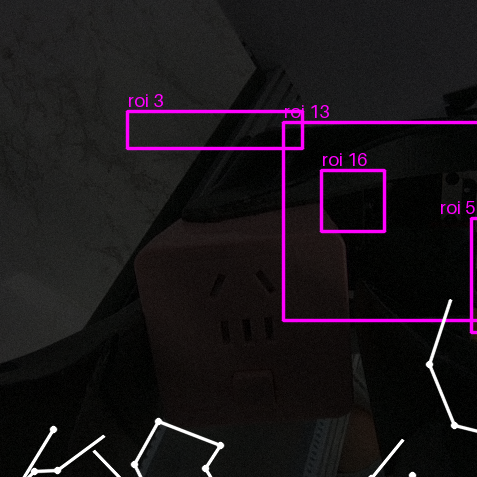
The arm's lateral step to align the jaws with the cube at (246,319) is 4 millimeters left.
